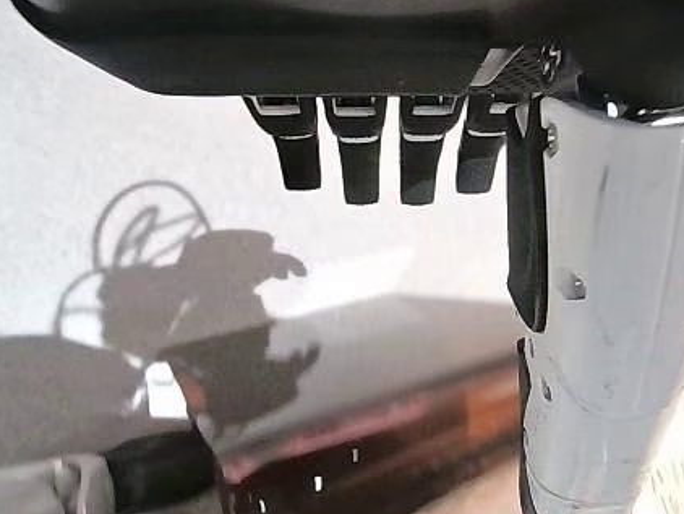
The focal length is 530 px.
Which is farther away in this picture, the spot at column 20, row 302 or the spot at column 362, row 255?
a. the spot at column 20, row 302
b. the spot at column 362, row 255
b.
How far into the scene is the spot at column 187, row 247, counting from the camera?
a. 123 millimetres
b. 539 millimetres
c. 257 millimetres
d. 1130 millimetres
b.
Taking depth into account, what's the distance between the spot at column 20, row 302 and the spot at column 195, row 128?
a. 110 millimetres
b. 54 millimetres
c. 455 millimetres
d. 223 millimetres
d.
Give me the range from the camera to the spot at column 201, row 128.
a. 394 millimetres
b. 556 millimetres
b.
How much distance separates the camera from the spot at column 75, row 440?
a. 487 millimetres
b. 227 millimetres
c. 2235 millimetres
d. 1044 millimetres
a.
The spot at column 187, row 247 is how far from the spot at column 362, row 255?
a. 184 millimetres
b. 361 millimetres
a.
